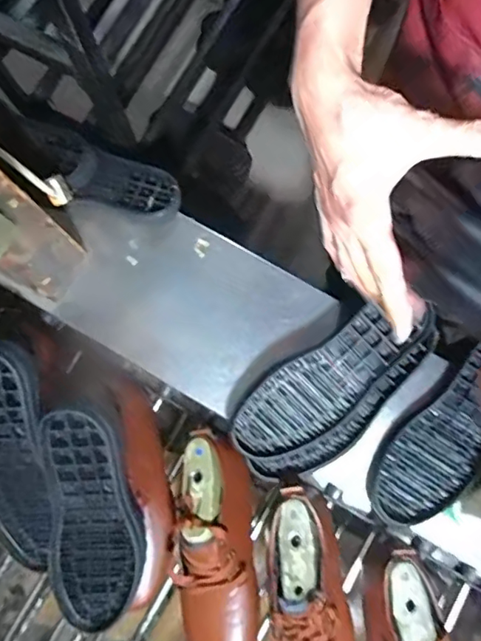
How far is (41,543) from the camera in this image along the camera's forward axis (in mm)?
636

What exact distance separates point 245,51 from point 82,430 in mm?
1081

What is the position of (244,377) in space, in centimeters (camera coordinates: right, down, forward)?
(0.6, 7.4, 68.6)

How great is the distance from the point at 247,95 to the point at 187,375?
93.0cm

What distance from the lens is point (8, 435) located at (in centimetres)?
60.0

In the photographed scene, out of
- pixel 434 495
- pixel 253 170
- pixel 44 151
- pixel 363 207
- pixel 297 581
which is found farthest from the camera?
pixel 253 170

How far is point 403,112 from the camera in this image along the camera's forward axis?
327 millimetres

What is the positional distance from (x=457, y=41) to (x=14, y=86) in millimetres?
743

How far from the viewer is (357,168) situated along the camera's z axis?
341 millimetres

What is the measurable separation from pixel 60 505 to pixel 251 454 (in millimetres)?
220

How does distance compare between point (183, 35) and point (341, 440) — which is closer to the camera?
point (341, 440)

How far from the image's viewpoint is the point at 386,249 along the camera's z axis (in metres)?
0.35

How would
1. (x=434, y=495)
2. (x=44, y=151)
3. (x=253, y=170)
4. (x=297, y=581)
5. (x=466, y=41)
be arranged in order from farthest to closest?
(x=253, y=170)
(x=44, y=151)
(x=434, y=495)
(x=297, y=581)
(x=466, y=41)

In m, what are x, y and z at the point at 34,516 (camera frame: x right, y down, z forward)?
(-0.241, 0.229, 0.629)

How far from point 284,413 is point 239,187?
38.01 inches

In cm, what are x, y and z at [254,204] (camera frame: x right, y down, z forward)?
(4.1, -33.1, 149.7)

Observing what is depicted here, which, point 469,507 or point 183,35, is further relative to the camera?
point 183,35

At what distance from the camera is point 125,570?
2.021ft

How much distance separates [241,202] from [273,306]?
0.85m

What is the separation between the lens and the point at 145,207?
2.381ft

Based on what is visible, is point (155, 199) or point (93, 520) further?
point (155, 199)

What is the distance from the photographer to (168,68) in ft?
5.03

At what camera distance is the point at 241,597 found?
60.8 cm
